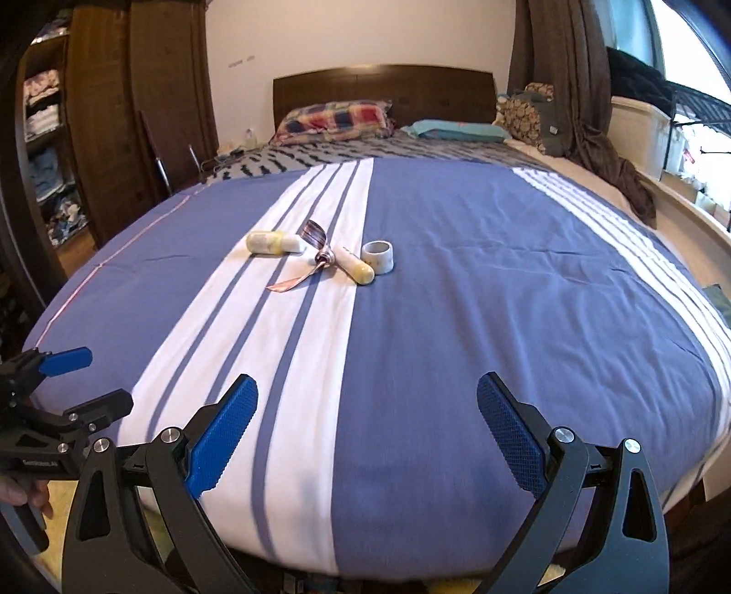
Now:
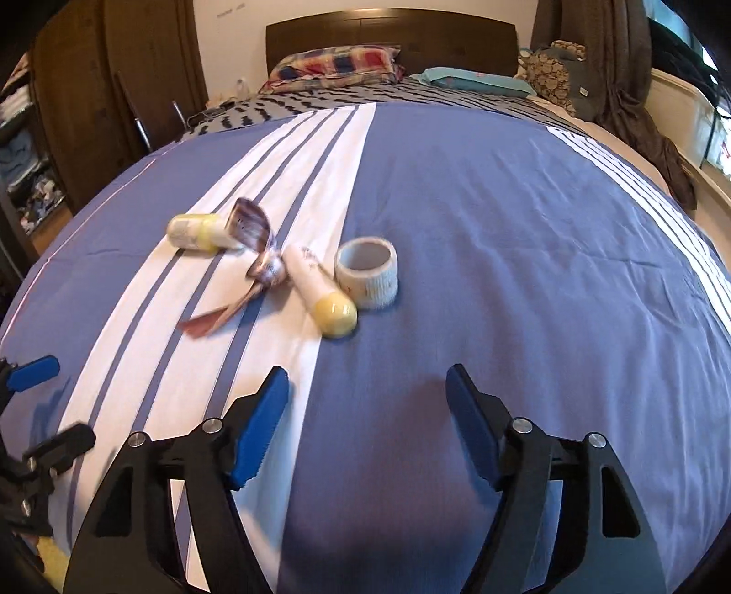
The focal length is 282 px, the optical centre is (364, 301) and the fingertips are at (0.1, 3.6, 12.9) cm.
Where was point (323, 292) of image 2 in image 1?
[357, 262]
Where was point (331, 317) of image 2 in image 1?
[362, 273]
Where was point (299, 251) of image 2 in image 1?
[341, 248]
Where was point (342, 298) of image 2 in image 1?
[367, 265]
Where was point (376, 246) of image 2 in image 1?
[382, 243]
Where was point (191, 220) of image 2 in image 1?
[266, 234]
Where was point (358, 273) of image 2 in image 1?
[375, 253]
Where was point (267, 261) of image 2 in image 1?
[326, 251]
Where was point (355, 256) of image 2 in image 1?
[371, 247]
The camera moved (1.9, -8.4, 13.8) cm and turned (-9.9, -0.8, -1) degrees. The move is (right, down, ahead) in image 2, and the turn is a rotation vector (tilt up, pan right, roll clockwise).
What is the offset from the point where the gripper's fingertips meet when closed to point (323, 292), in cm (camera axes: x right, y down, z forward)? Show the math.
Match in image 1: (357, 262)
Lens distortion: small
Without the rotation = (357, 262) rotated by (9.9, 0.8, 1) degrees = (362, 211)
Shift in y = 211 − 292 = -81 px
Pixels from centre = 211 − 301 = -90 px
Depth = (focal length × move down − pixels from centre × move ahead) ÷ shift = (282 × (-8.4) − (-90) × 13.8) ÷ (-81) = (-2368.8 − (-1242)) ÷ (-81) = -1126.8 ÷ (-81) = 13.9 cm
Right of the camera = (x − centre x) × depth ÷ focal length = (323 − 364) × 13.9 ÷ 282 = -2.0 cm
Down from the camera = (y − centre y) × depth ÷ focal length = (292 − 301) × 13.9 ÷ 282 = -0.4 cm
From the fingertips = (right, down, depth) − fingertips = (-2.0, -0.4, 13.9) − (0.1, 3.6, 12.9) = (-2.1, -4.0, 1.0) cm
Is that point where the fingertips would close? no
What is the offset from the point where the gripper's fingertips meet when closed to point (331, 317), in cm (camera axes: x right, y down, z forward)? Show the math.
Match in image 1: (362, 273)
Lens distortion: small
Without the rotation = (362, 273) rotated by (9.9, 0.8, 1) degrees = (367, 222)
Shift in y = 222 − 317 = -95 px
Pixels from centre = 222 − 301 = -79 px
Depth = (focal length × move down − pixels from centre × move ahead) ÷ shift = (282 × (-8.4) − (-79) × 13.8) ÷ (-95) = (-2368.8 − (-1090.2)) ÷ (-95) = -1278.6 ÷ (-95) = 13.5 cm
Right of the camera = (x − centre x) × depth ÷ focal length = (331 − 364) × 13.5 ÷ 282 = -1.6 cm
Down from the camera = (y − centre y) × depth ÷ focal length = (317 − 301) × 13.5 ÷ 282 = 0.8 cm
From the fingertips = (right, down, depth) − fingertips = (-1.6, 0.8, 13.5) − (0.1, 3.6, 12.9) = (-1.7, -2.8, 0.6) cm
Is that point where the fingertips would close? no
